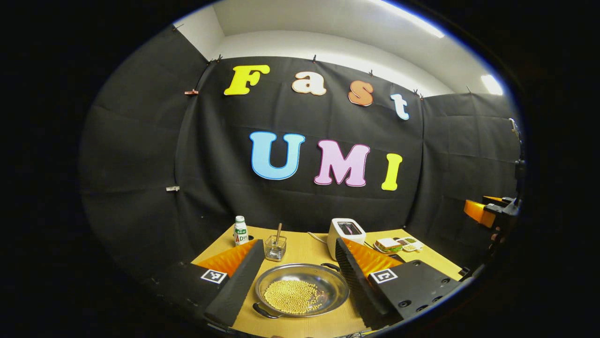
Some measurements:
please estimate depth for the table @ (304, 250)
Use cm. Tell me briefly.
The camera is 64.7 cm from the table @ (304, 250).
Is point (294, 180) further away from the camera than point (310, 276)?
Yes.
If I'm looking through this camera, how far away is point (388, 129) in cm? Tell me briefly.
95.9 cm, roughly.
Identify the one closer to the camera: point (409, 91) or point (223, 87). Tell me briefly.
Point (223, 87) sits closer.
